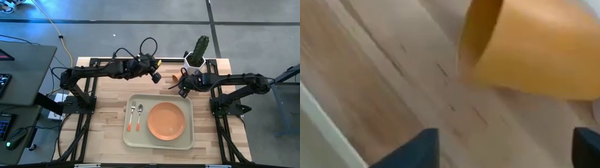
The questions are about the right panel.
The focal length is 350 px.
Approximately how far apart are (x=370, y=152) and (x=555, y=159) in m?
0.142

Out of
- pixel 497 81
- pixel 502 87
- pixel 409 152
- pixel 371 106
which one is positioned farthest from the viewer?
pixel 502 87

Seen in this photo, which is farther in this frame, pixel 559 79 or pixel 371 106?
pixel 371 106

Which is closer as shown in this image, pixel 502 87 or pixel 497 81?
pixel 497 81

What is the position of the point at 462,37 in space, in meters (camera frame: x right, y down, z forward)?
(0.009, -0.033, 0.250)

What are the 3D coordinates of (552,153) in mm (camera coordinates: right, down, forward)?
(82, 55, 277)

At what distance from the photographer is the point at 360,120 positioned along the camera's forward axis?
249 mm

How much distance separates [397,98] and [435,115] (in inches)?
1.18

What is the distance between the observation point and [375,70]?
257 mm

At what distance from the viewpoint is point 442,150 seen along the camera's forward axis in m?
0.258

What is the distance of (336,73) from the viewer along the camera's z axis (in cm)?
25.1

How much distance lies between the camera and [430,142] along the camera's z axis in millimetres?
93

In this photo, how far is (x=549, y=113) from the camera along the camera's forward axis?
11.07 inches

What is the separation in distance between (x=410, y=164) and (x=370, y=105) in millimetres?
179

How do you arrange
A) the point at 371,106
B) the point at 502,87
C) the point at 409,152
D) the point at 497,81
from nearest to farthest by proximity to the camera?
the point at 409,152 → the point at 497,81 → the point at 371,106 → the point at 502,87

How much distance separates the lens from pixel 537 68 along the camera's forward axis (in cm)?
22.0

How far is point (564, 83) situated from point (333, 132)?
0.153 m

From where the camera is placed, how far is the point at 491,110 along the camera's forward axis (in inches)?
10.67

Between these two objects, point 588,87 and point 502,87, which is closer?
point 588,87

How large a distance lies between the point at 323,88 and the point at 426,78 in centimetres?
7.1

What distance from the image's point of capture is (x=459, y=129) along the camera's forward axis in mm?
264

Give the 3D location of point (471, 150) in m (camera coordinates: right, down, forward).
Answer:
(0.017, 0.049, 0.263)

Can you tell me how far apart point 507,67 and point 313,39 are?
0.135 meters
